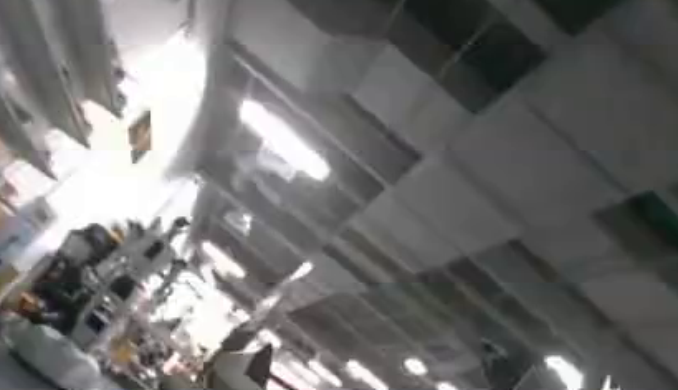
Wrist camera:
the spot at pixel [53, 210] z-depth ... 4.567 metres.
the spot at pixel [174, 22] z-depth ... 4.132 metres.
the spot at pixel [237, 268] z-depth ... 9.841 metres.
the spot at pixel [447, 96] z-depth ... 4.374 metres.
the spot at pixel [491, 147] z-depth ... 3.941 metres.
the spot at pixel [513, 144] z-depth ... 3.766 metres.
